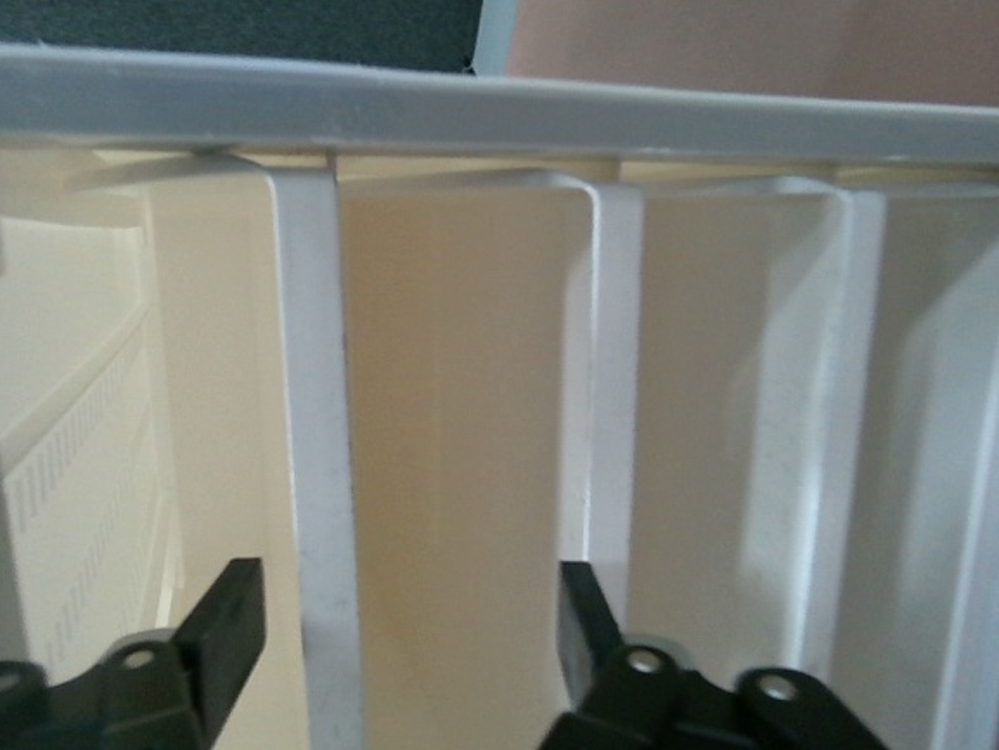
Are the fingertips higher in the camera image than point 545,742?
yes
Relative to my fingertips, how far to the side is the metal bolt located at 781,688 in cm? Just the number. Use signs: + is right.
6.1
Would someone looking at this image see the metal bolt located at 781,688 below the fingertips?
yes
